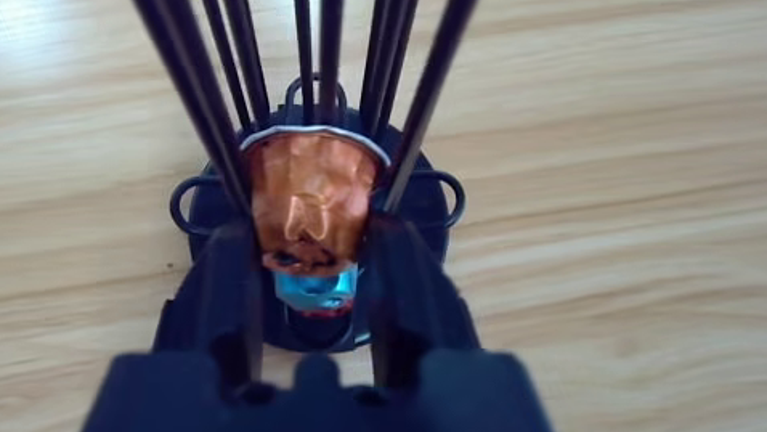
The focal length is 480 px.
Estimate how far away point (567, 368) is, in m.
0.195
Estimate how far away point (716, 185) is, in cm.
21.9
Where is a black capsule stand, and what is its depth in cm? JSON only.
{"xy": [289, 331], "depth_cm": 18.1}
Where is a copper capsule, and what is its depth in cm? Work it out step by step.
Location: (313, 175)
Edges: (314, 127), (314, 275)
Size in the image = 275 - 127 = 148 px
True size ~ 3.3 cm
Distance = focal length * true size / size in the image = 480 * 3.3 / 148 = 10.7 cm
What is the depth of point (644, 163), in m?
0.221
